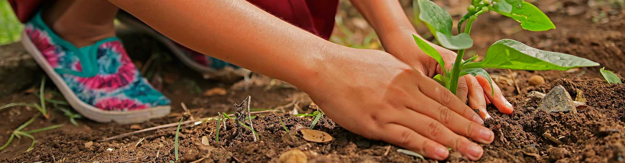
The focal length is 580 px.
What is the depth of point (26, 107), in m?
0.63
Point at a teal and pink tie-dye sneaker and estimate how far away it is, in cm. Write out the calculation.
Pixel: (94, 76)
Endpoints: (23, 32), (164, 115)
Size in the image = √((164 − 23)² + (115 − 32)²) = 164 px
Physical size ≈ 17.6 cm
Depth = focal length × physical size / size in the image = 580 × 17.6 / 164 = 62.2 cm
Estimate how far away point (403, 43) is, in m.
0.52
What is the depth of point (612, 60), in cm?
61.3
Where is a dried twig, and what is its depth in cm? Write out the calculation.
Pixel: (174, 124)
Endpoints: (98, 140), (277, 110)
Size in the image = √((277 − 98)² + (140 − 110)²) = 181 px
Physical size ≈ 17.5 cm
Depth = focal length × physical size / size in the image = 580 × 17.5 / 181 = 56.1 cm
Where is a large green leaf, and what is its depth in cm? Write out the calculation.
Pixel: (527, 57)
Endpoints: (464, 64), (598, 64)
Size in the image = 598 − 464 = 134 px
Physical size ≈ 9.4 cm
Depth = focal length × physical size / size in the image = 580 × 9.4 / 134 = 40.7 cm
